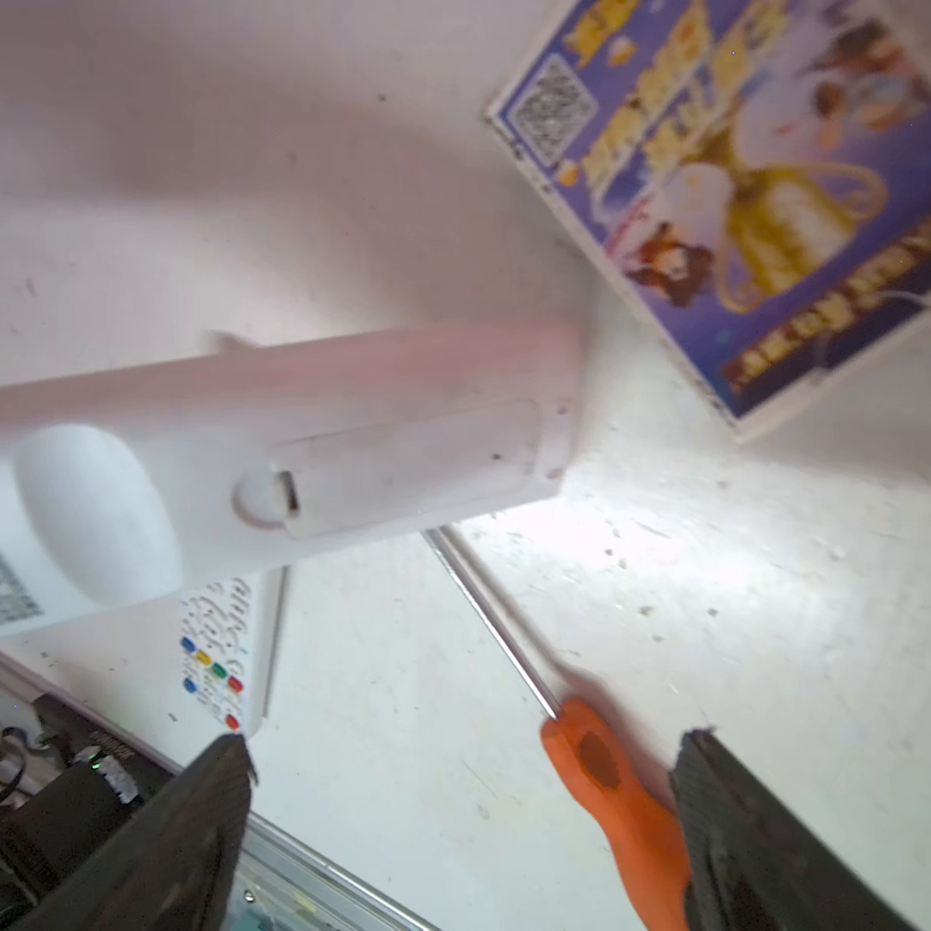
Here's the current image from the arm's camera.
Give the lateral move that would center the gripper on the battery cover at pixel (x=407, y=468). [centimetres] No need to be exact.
1 cm left

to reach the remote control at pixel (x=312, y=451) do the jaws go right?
No

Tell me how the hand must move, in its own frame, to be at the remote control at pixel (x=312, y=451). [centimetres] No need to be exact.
3 cm left, 4 cm up and 4 cm forward

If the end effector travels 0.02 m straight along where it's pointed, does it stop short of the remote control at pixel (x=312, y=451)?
Yes

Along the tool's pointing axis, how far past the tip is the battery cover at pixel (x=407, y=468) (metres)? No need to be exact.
0.04 m

